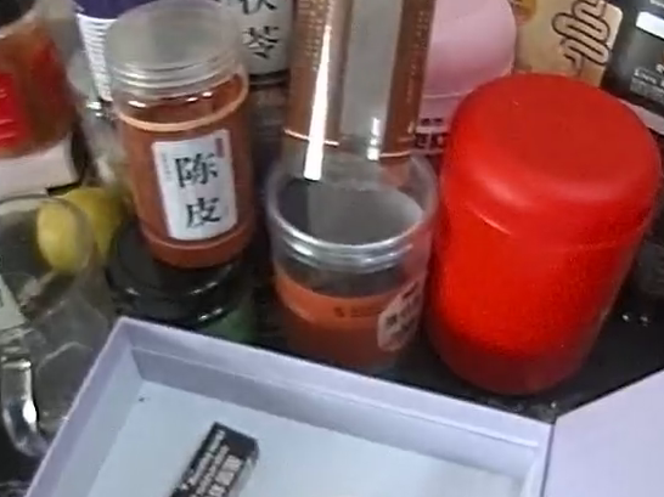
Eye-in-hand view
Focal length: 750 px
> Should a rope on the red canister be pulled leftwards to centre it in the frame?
Yes.
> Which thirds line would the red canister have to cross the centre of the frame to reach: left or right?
Left.
